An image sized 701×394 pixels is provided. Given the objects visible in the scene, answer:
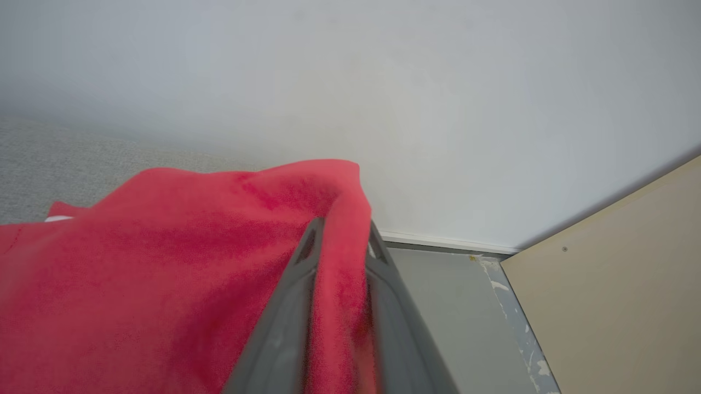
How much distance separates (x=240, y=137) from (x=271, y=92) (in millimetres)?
82

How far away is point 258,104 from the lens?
341 mm

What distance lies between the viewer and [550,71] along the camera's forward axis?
361 mm

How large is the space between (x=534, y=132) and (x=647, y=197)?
389mm

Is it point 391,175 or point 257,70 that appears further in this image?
point 391,175

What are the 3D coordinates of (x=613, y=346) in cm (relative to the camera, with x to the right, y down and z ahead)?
(53.8, 27.0, 52.4)

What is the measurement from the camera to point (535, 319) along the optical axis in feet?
2.218

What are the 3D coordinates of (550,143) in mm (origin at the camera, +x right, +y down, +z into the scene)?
(351, -129, 467)

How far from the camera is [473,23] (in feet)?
0.993

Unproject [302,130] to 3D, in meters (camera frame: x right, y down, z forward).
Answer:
(-0.069, -0.122, 0.381)

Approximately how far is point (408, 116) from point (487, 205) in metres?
0.321

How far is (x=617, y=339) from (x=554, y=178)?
35.5 cm

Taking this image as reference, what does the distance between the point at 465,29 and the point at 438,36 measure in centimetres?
3.2

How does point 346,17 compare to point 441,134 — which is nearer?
point 346,17

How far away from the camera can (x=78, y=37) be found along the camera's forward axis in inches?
9.94

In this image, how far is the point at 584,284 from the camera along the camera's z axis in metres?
0.613

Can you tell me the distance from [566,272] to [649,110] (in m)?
0.393

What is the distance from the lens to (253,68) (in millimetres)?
307

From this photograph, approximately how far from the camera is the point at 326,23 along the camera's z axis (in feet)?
0.934

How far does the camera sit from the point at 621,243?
57.0cm

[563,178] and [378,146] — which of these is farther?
[563,178]

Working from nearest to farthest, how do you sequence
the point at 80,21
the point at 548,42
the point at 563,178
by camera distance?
the point at 80,21 < the point at 548,42 < the point at 563,178

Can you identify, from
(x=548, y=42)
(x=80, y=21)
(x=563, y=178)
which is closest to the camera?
(x=80, y=21)
